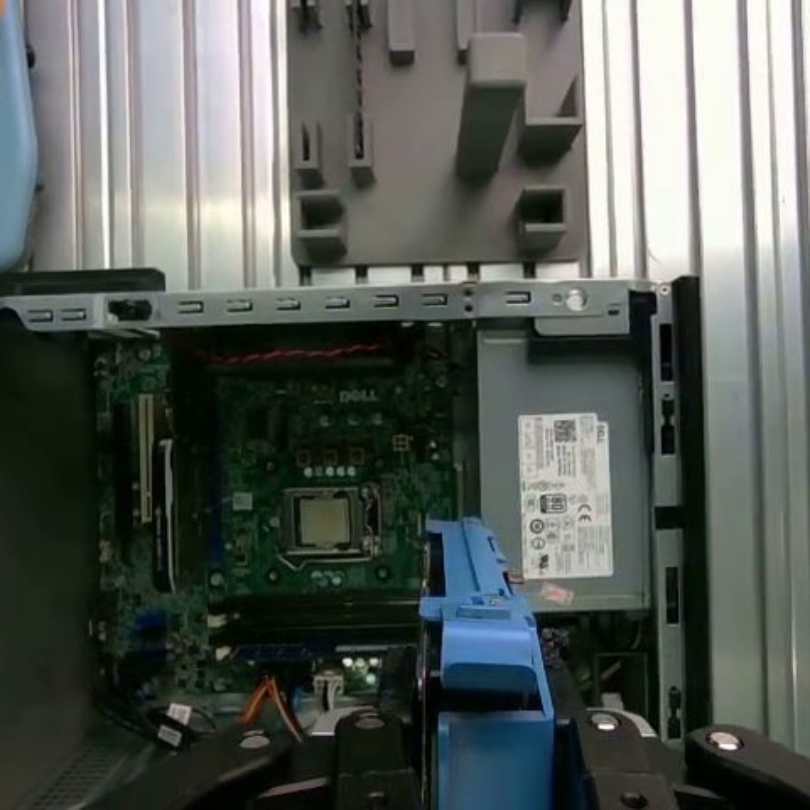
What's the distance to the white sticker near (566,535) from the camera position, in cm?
31 centimeters
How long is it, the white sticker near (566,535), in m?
0.08 meters
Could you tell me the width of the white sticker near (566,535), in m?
0.04 meters
